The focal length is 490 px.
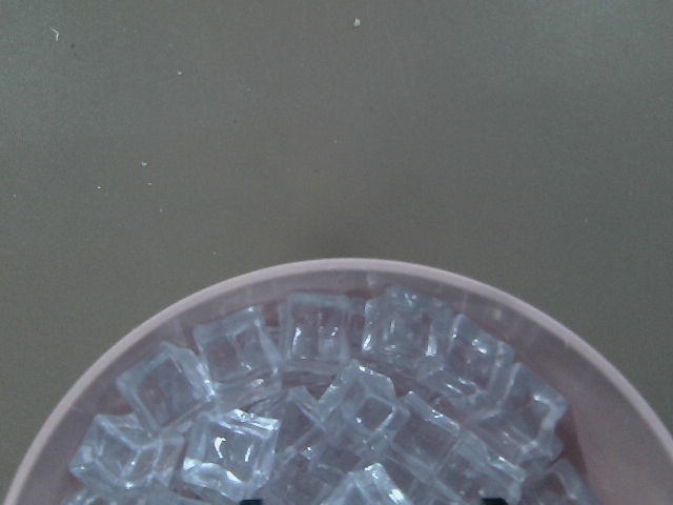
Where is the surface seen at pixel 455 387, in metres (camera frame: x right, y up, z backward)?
(0.040, -0.044, -0.164)

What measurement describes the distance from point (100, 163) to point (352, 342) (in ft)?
0.532

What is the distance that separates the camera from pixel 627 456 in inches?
6.01

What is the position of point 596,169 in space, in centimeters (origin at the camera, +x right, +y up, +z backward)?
(12.3, 4.0, -23.1)

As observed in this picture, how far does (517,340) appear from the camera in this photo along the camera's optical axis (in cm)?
15.9

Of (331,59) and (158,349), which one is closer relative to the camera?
(158,349)

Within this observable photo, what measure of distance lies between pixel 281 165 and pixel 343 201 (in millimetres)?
35

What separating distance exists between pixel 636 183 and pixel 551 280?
62 mm

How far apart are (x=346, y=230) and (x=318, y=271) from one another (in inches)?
3.68

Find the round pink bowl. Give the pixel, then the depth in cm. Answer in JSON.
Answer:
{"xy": [346, 267], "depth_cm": 14.2}

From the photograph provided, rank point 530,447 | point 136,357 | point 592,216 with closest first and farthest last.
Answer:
point 136,357 < point 530,447 < point 592,216

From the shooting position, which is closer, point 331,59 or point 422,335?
point 422,335

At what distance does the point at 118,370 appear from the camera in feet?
0.458

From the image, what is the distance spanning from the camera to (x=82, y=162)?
9.47 inches

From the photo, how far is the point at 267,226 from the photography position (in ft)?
0.771

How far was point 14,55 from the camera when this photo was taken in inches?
9.74

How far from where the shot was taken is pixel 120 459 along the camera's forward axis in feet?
0.489

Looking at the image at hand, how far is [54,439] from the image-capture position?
0.443 feet
